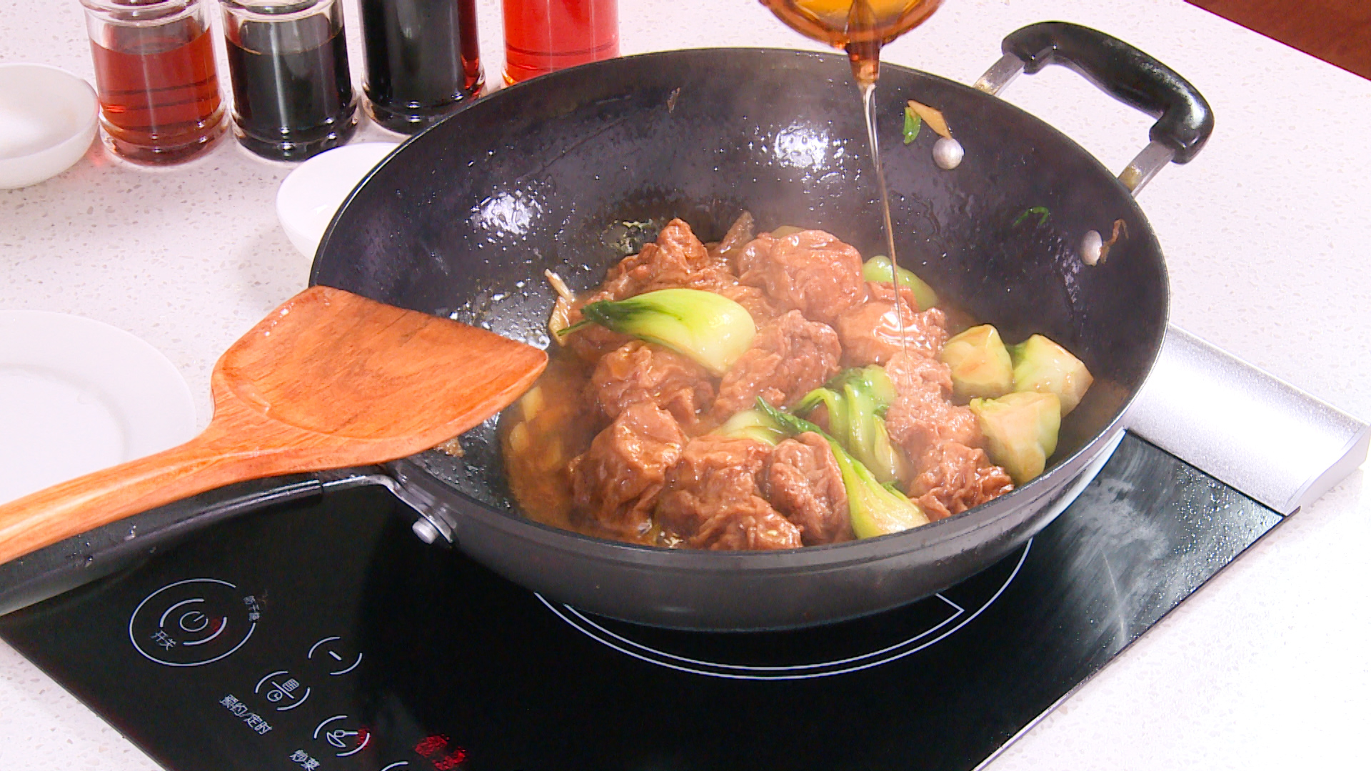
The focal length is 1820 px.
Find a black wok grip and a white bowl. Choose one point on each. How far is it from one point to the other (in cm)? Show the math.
Black wok grip: at (1122, 80), depth ≈ 71.1 cm
White bowl: at (324, 190), depth ≈ 77.3 cm
Offset in the image plane ≈ 32.5 cm
Depth offset = 77.3 − 71.1 = 6.2 cm
Straight-line distance = √(offset in the image plane² + depth offset²) = √(32.5² + 6.2²) = 33.1 cm
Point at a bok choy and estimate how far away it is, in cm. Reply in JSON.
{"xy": [680, 324], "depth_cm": 73.0}
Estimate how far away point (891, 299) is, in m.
0.749
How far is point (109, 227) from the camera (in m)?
0.781
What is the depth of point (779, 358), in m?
0.718
